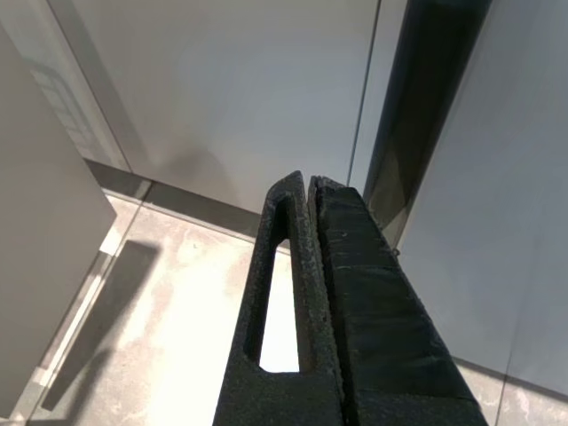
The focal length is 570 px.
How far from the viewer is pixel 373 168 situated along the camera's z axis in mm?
629

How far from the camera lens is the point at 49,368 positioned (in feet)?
2.63

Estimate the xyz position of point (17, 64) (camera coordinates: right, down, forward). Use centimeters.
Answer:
(-24.7, -13.7, 51.7)

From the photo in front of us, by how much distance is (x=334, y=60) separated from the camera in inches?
19.20

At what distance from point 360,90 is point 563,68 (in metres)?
0.21

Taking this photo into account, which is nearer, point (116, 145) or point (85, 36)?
point (85, 36)

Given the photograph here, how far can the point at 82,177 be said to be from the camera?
0.69 metres

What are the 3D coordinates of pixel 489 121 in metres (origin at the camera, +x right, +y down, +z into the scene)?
(0.133, -0.060, 0.376)

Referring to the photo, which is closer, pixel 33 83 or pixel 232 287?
pixel 33 83

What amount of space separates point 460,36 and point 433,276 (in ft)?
1.04

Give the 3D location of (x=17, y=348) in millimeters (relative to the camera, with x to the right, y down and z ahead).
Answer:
(-324, 164, 677)

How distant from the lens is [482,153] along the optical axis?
405mm

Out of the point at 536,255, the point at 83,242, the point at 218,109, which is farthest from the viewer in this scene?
the point at 83,242

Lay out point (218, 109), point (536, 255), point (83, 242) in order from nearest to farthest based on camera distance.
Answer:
point (536, 255), point (218, 109), point (83, 242)

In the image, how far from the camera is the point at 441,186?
18.13 inches

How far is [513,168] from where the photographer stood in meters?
0.41

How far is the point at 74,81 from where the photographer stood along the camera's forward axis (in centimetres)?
65.2

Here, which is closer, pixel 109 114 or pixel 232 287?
pixel 109 114

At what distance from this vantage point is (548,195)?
416 mm

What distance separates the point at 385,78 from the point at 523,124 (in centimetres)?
15.8

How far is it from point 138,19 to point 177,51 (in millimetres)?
45

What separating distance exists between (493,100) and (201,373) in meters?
0.59

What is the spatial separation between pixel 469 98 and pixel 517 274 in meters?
0.23
